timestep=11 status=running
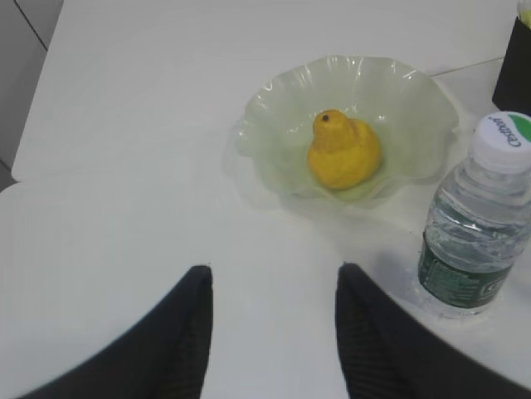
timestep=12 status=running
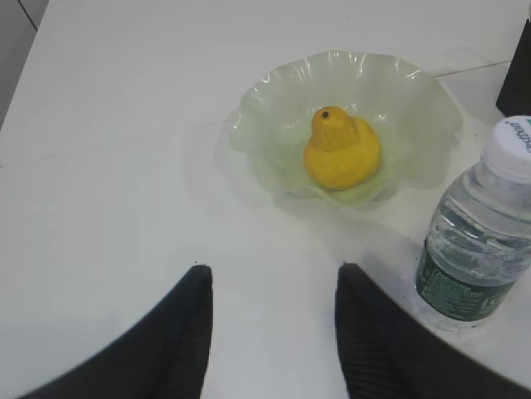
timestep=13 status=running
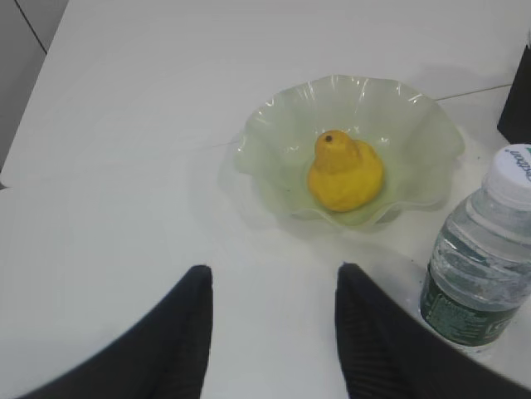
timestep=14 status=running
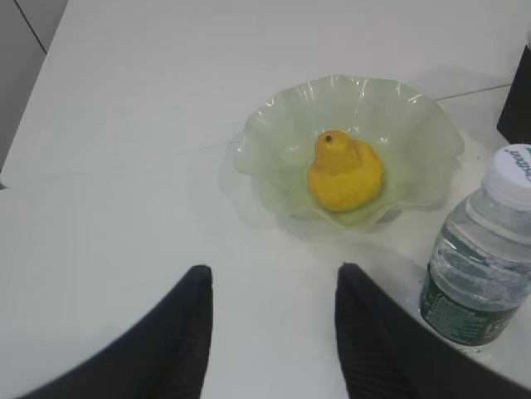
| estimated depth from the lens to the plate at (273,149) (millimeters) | 464 |
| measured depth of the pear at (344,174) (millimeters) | 376 |
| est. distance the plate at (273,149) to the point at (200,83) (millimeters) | 213 |
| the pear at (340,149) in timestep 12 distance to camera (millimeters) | 370 |
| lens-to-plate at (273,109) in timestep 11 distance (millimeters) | 478 |
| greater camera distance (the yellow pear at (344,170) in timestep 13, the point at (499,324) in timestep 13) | yellow pear at (344,170) in timestep 13 |
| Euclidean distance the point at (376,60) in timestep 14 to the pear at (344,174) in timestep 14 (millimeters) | 285 |
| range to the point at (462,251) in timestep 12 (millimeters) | 244 |
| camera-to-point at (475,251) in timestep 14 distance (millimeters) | 235 |
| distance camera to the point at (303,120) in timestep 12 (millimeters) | 475 |
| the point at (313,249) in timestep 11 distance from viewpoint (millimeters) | 393 |
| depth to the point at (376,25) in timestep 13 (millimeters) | 654 |
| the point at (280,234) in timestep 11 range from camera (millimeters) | 410 |
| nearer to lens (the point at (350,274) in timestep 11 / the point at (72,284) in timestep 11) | point at (350,274) in timestep 11 |
